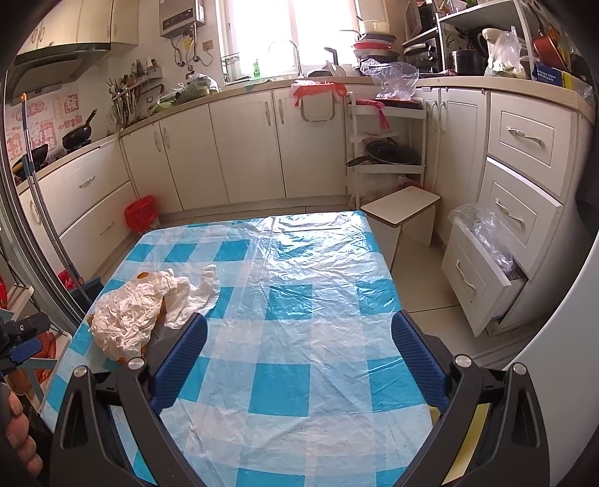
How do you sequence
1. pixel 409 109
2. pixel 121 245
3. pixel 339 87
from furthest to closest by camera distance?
pixel 121 245
pixel 339 87
pixel 409 109

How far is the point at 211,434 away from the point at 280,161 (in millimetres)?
1282

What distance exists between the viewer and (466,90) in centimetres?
48.1

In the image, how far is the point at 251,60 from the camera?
1298mm

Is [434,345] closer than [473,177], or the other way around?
[434,345]

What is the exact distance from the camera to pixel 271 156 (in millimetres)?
1220

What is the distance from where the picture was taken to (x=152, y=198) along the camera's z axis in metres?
1.307

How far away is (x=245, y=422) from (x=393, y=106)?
111.9cm

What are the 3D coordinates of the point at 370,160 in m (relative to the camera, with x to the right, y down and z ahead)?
(0.339, -0.431, 1.005)

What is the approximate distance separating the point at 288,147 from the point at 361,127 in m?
0.412

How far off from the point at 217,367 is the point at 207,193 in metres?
1.366

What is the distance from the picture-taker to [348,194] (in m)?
1.318

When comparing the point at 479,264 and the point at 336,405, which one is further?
the point at 479,264

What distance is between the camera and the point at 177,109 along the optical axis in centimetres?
103.3

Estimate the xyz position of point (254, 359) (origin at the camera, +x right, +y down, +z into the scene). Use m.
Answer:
(-0.047, 0.113, 0.219)

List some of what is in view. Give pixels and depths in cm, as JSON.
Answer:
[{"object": "red bin", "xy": [140, 215], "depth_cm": 122.5}, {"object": "plastic bag", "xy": [483, 239], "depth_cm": 48.9}, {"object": "table", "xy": [300, 375], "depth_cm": 20.0}, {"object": "white stool", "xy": [404, 217], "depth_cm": 73.8}]

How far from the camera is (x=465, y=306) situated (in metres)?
0.573

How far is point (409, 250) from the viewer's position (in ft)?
3.247
